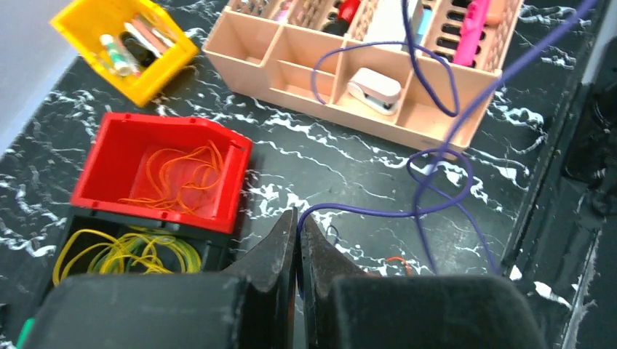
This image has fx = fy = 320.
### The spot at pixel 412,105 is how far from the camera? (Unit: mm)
407

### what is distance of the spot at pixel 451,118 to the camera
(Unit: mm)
394

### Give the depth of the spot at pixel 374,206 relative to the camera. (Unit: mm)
381

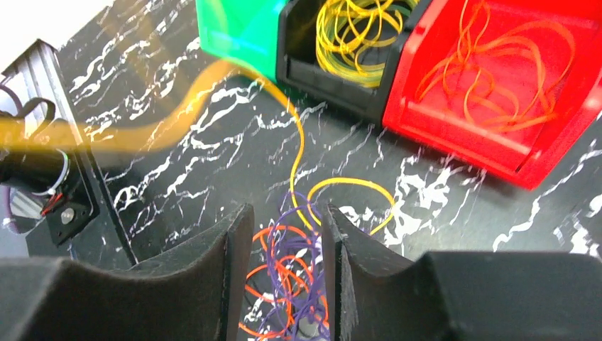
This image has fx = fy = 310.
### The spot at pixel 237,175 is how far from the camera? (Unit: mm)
329

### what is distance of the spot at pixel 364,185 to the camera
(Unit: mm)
281

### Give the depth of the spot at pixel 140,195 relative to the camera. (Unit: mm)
365

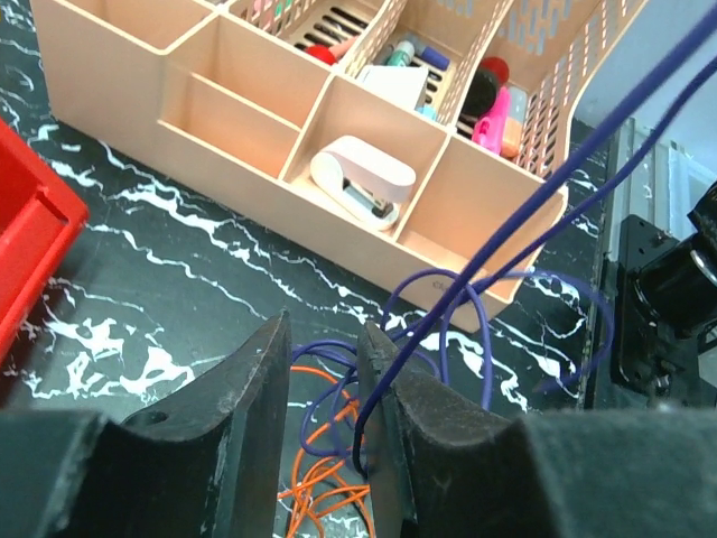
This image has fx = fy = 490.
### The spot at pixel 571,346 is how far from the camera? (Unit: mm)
365

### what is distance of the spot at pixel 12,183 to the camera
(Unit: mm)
226

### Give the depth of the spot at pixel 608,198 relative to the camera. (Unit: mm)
499

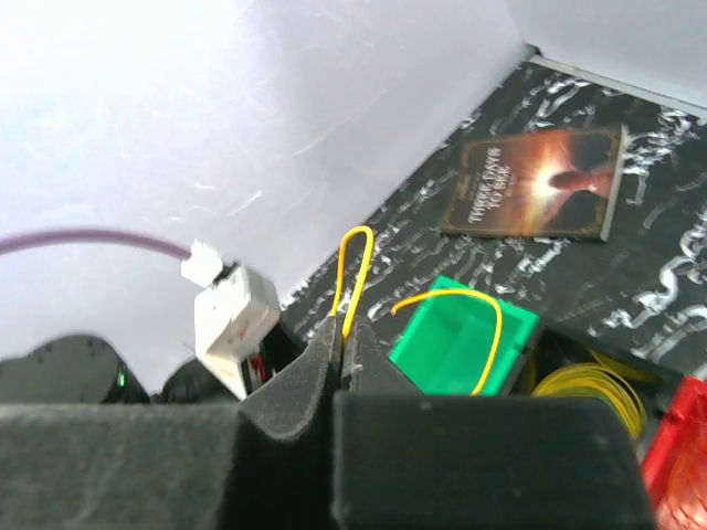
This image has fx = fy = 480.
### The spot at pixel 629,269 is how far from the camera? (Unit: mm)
474

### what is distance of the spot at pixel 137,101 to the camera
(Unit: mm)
569

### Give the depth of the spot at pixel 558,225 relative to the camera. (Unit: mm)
536

